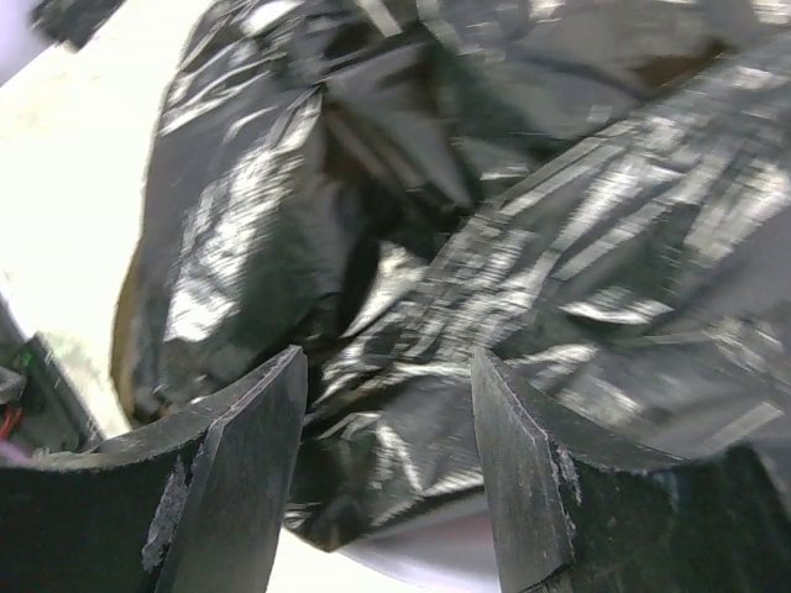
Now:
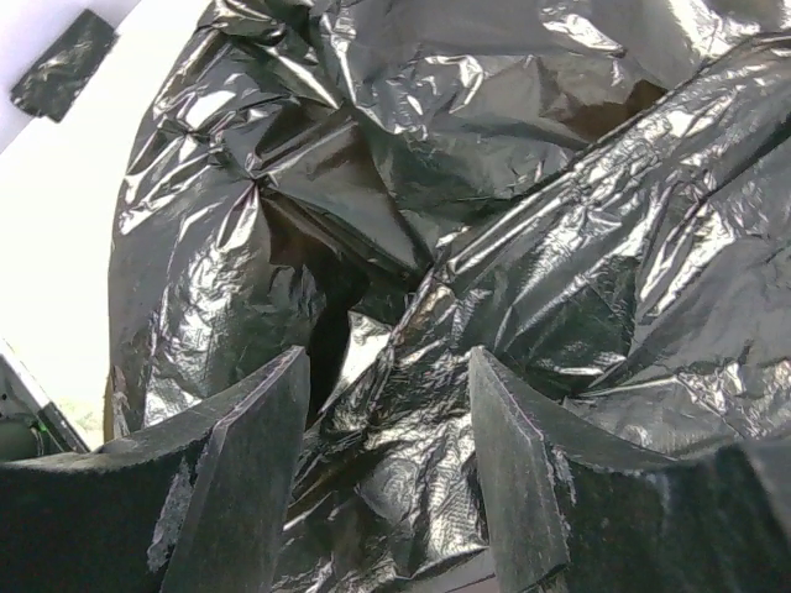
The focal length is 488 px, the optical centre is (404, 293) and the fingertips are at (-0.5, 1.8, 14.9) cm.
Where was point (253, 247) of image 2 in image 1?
[306, 154]
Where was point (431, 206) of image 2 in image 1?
[486, 138]
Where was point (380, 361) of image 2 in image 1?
[411, 296]
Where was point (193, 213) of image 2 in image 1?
[243, 116]
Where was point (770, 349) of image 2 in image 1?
out of view
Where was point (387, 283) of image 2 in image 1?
[426, 216]
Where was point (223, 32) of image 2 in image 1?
out of view
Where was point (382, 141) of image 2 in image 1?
[449, 63]
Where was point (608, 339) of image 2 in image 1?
[656, 288]
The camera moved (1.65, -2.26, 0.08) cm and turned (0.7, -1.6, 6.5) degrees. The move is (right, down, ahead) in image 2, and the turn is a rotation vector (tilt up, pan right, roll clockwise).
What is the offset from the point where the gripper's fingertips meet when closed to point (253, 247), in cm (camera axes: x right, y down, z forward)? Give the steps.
In image 1: (306, 154)
Lens distortion: small
Without the rotation = (306, 154) rotated by (-0.7, 1.6, -6.5) degrees = (306, 172)
Parallax in y = 172 - 247 = -75 px
Pixels from centre = 172 - 293 = -121 px
Depth = (focal length * move down - pixels from centre * move ahead) / parallax = (488 * (-2.26) - (-121) * 0.08) / (-75) = (-1102.88 - (-9.68)) / (-75) = -1093.2 / (-75) = 14.6 cm
Right of the camera = (x - centre x) * depth / focal length = (253 - 404) * 14.6 / 488 = -4.5 cm
Down from the camera = (y - centre y) * depth / focal length = (247 - 293) * 14.6 / 488 = -1.4 cm
From the fingertips = (right, down, depth) - fingertips = (-4.5, -1.4, 14.6) - (-0.5, 1.8, 14.9) = (-4.0, -3.2, -0.3) cm
Between the fingers? no
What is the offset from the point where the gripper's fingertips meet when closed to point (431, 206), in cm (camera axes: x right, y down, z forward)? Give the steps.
In image 1: (486, 138)
Lens distortion: small
Without the rotation = (486, 138) rotated by (-0.7, 1.6, -6.5) degrees = (482, 135)
Parallax in y = 135 - 206 = -71 px
Pixels from centre = 135 - 293 = -158 px
Depth = (focal length * move down - pixels from centre * move ahead) / parallax = (488 * (-2.26) - (-158) * 0.08) / (-71) = (-1102.88 - (-12.64)) / (-71) = -1090.24 / (-71) = 15.4 cm
Right of the camera = (x - centre x) * depth / focal length = (431 - 404) * 15.4 / 488 = 0.9 cm
Down from the camera = (y - centre y) * depth / focal length = (206 - 293) * 15.4 / 488 = -2.7 cm
From the fingertips = (right, down, depth) - fingertips = (0.9, -2.7, 15.4) - (-0.5, 1.8, 14.9) = (1.4, -4.5, 0.5) cm
Between the fingers? no
